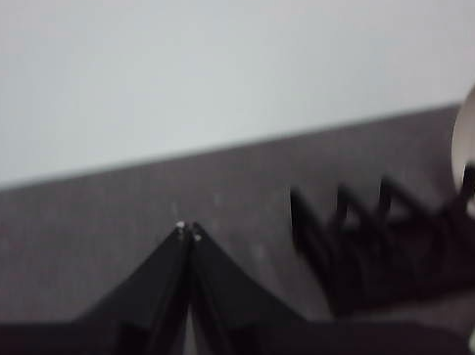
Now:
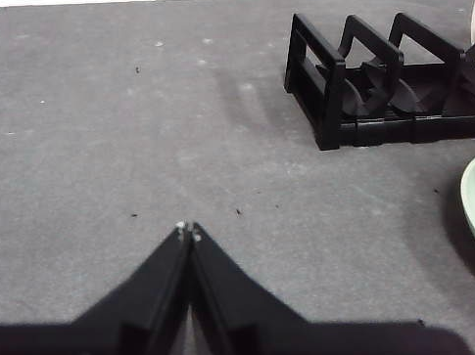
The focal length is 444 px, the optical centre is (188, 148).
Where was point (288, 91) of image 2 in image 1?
[297, 252]
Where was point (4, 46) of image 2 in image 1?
[36, 228]
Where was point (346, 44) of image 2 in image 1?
[341, 207]
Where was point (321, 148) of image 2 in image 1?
[336, 314]
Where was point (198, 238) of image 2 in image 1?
on the gripper
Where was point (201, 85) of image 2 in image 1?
hidden
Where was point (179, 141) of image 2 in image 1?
hidden
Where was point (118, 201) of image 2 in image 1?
out of view
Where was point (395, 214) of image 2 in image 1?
out of view
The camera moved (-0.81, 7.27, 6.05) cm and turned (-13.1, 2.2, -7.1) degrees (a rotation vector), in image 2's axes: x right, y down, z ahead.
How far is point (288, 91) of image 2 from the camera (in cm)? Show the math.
In image 1: (297, 252)
Lens distortion: small
With the camera's turn undone = (297, 252) rotated by (13.1, -2.2, 7.1) degrees = (269, 160)
Shift in y = 160 - 91 = 69 px
Pixels from centre = 160 - 148 = 12 px
Depth = (focal length * move down - pixels from centre * move ahead) / shift = (444 * 7.27 - 12 * 6.05) / 69 = (3227.88 - 72.6) / 69 = 3155.28 / 69 = 45.7 cm
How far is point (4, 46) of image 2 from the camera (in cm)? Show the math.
In image 1: (36, 228)
Lens distortion: small
With the camera's turn undone = (36, 228) rotated by (13.1, -2.2, 7.1) degrees = (16, 106)
Shift in y = 106 - 46 = 60 px
Pixels from centre = 106 - 148 = -42 px
Depth = (focal length * move down - pixels from centre * move ahead) / shift = (444 * 7.27 - (-42) * 6.05) / 60 = (3227.88 - (-254.1)) / 60 = 3481.98 / 60 = 58.0 cm
